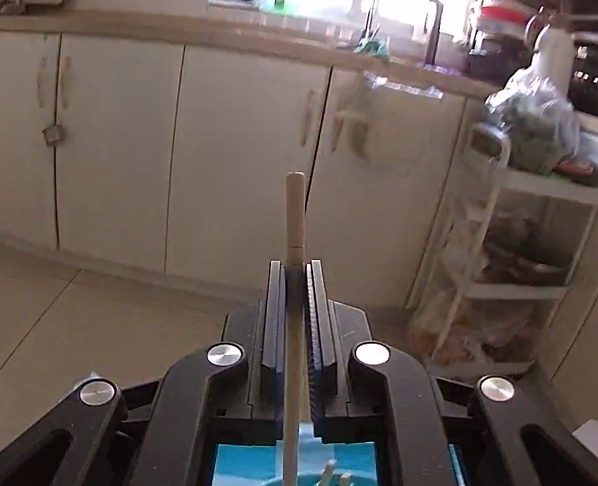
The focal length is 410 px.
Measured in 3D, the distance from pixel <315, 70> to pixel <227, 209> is 44.5 cm.
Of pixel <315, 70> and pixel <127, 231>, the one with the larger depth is pixel <127, 231>.
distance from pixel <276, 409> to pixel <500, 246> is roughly 104.3 cm
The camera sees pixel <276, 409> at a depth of 7.8 cm.
